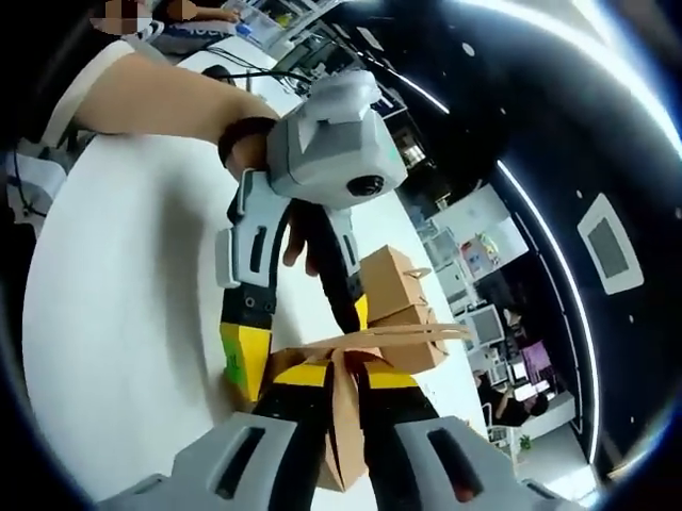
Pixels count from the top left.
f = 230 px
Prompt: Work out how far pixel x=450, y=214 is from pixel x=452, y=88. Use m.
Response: 3.00 m.

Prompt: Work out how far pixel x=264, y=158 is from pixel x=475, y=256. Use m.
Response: 4.00 m.

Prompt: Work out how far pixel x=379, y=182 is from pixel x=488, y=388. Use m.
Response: 2.51 m.

